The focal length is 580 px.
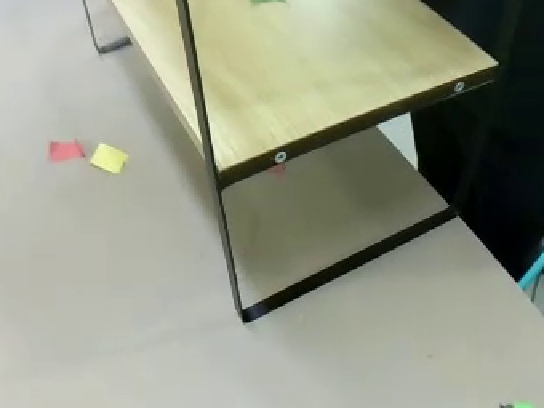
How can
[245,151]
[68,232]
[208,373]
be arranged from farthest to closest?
[68,232]
[208,373]
[245,151]

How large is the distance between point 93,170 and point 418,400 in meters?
0.369

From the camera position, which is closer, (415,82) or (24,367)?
(415,82)

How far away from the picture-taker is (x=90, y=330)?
450 millimetres

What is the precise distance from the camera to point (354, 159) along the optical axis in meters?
0.524

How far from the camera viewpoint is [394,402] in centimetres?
38.5

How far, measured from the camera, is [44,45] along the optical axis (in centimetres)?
70.9

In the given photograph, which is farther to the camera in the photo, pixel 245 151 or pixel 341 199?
pixel 341 199

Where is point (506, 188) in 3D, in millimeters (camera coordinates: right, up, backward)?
(276, 22, -654)

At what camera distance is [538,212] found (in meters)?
0.654

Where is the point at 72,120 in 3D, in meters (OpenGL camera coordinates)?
(-0.216, 0.092, -0.607)

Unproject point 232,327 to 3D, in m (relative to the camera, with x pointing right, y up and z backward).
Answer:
(-0.030, -0.093, -0.437)

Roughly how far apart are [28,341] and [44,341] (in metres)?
0.015

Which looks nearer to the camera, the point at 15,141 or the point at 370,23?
the point at 370,23

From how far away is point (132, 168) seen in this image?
55.0 cm

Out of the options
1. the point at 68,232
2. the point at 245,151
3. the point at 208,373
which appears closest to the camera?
the point at 245,151

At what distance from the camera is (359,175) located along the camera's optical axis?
51.2 centimetres

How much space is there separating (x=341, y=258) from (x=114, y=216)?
0.684ft

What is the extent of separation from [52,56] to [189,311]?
41.9cm

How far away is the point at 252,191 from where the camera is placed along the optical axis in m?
0.516

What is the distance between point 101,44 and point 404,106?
1.552 ft

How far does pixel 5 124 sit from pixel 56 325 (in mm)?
284

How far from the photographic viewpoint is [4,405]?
0.419 metres
